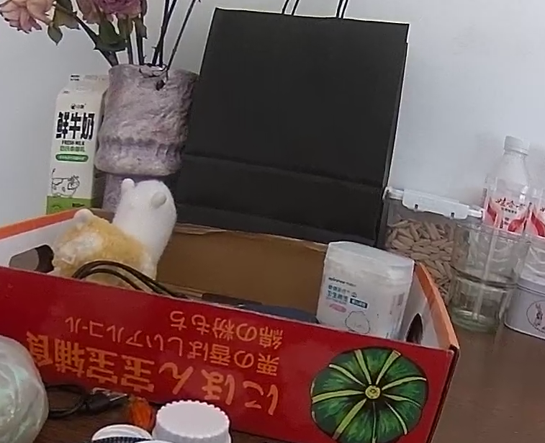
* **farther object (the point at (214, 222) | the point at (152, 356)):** point at (214, 222)
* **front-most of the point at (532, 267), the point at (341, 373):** point at (341, 373)
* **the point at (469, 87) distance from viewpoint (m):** 0.677
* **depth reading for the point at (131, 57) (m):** 0.681
